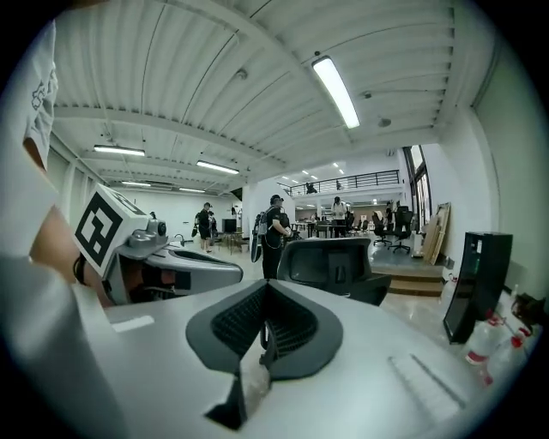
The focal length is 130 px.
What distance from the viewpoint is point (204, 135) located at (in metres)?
2.123

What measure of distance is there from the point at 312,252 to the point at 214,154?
3.766 meters

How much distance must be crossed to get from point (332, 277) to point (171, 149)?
401.1 centimetres

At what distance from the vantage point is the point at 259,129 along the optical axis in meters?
2.273

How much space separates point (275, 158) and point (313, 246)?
144.39 inches

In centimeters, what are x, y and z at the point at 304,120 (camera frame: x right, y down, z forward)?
(58.5, -175.1, 197.8)

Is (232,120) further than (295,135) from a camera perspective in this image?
No

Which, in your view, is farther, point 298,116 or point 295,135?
point 295,135

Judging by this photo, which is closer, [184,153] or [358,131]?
[358,131]

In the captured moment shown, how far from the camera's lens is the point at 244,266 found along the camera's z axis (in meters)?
3.319

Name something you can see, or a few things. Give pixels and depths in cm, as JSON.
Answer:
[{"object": "chair", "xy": [331, 261], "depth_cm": 33.4}]

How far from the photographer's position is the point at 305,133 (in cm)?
236.1

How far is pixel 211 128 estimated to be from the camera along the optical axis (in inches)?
81.97

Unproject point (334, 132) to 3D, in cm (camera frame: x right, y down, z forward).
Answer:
(126.2, -174.6, 222.9)

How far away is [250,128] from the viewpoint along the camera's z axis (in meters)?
2.211

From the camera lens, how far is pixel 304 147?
2895mm

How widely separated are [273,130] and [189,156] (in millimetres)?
2476

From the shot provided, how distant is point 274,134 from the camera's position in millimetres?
2422
